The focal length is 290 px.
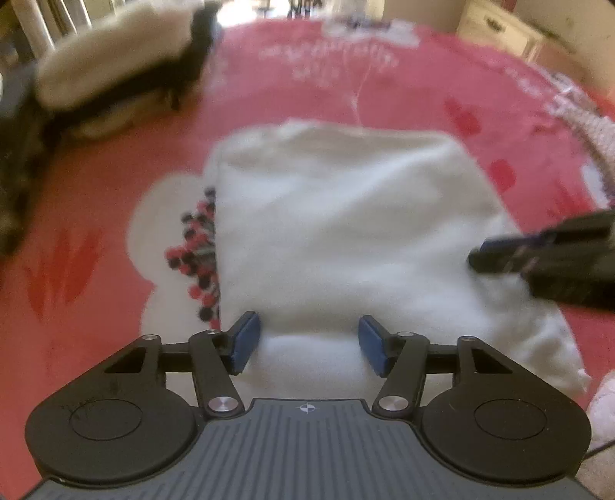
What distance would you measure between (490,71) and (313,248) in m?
0.513

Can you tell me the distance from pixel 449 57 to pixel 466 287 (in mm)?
449

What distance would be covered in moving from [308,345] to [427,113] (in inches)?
11.31

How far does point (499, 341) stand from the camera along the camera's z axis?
6.01 inches

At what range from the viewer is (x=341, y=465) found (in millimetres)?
46

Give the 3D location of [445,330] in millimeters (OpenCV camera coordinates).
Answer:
(79, 45, 152)

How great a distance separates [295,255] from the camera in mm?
164

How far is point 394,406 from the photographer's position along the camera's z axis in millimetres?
64

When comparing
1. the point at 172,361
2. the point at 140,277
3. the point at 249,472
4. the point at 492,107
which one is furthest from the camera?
the point at 492,107

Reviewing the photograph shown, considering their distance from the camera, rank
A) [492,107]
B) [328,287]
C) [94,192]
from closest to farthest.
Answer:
[328,287] → [94,192] → [492,107]

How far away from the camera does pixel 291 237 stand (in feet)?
0.549

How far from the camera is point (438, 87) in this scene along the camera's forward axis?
320 mm

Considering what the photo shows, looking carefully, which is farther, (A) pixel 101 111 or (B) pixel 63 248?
(A) pixel 101 111

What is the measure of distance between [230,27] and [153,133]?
0.321 metres

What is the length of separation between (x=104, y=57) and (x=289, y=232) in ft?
0.962

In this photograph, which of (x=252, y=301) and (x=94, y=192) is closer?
(x=252, y=301)

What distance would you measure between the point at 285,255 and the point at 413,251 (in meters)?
0.077

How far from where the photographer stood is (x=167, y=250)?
201mm

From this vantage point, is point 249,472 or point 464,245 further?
point 464,245

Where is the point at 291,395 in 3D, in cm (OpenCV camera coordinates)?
(-1.0, 7.7, 14.2)

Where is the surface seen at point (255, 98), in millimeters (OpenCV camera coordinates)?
(-62, -173, 287)

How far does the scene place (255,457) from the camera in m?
0.047

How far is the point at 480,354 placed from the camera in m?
0.086
